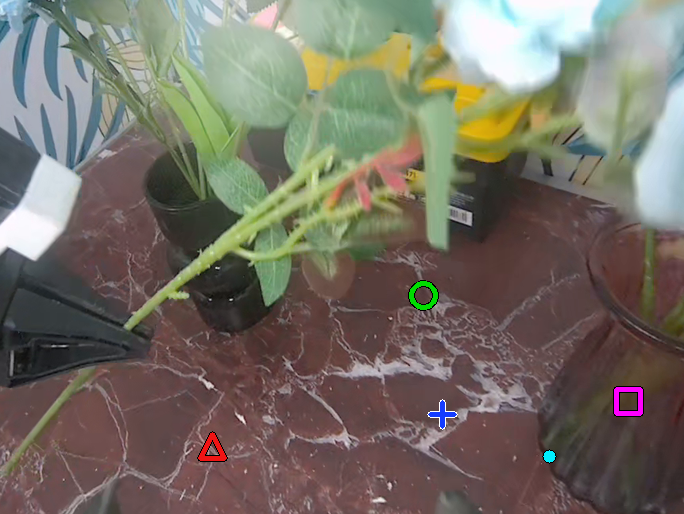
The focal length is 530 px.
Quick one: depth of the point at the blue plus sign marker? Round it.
20 in.

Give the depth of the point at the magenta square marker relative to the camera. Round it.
15 in.

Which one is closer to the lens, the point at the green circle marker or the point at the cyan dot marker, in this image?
The point at the cyan dot marker.

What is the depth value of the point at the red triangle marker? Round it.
20 in.

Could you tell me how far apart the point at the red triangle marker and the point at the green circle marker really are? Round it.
10 in.

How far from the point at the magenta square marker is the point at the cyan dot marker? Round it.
5 in.

